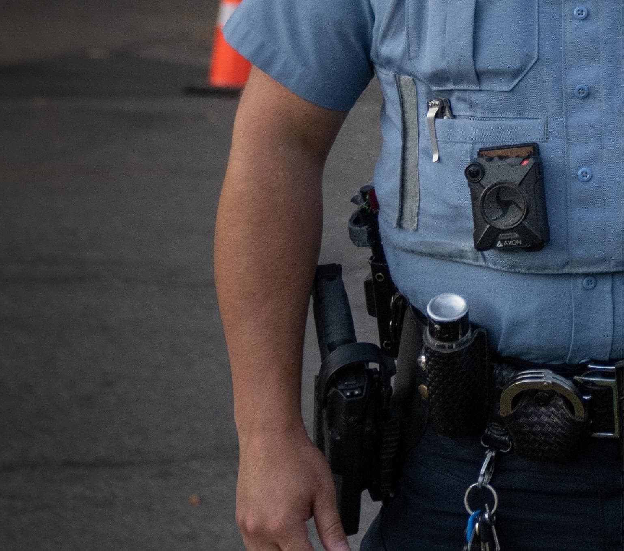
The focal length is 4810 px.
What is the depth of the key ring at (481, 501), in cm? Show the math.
Edge pixels: (479, 480), (479, 516)
Real size: about 3.4 cm
Size in pixels = 516 - 480 = 36 px
Distance from the camera = focal length * real size / size in pixels = 4810 * 3.4 / 36 = 454.3 cm
